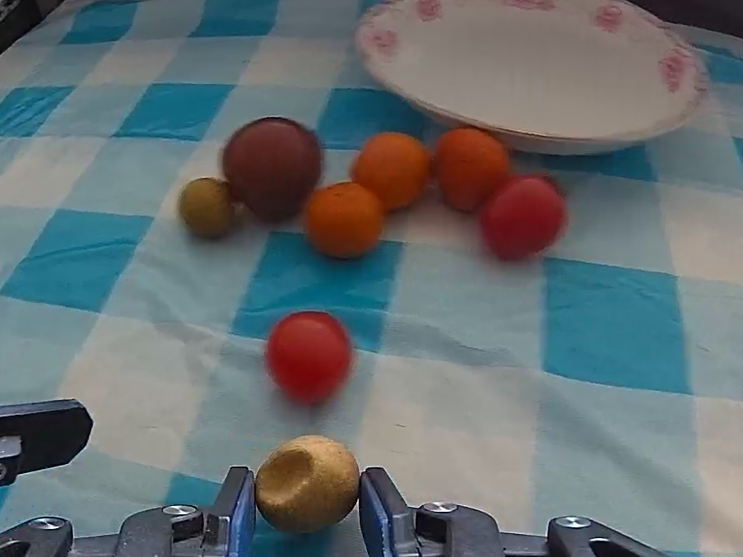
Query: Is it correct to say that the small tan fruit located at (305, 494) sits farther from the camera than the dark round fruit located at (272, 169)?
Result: no
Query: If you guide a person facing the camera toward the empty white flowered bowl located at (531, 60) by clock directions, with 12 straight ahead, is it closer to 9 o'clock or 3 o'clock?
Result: 9 o'clock
